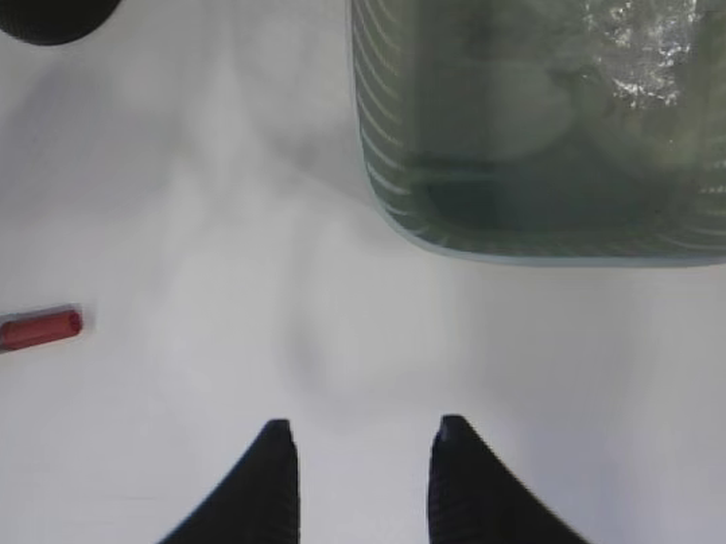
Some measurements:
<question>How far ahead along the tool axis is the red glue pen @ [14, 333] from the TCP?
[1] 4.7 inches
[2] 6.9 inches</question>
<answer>2</answer>
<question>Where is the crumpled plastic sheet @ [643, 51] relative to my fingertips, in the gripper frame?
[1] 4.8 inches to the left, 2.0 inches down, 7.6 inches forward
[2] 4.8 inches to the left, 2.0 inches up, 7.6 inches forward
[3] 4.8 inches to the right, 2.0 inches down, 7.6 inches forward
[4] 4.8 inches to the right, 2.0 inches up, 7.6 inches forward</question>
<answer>4</answer>
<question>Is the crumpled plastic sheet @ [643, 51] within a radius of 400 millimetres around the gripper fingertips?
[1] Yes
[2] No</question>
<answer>1</answer>
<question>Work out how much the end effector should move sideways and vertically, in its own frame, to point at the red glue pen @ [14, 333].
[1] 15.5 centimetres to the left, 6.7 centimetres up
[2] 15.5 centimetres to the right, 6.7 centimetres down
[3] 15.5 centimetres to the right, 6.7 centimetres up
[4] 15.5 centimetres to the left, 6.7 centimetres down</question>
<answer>4</answer>
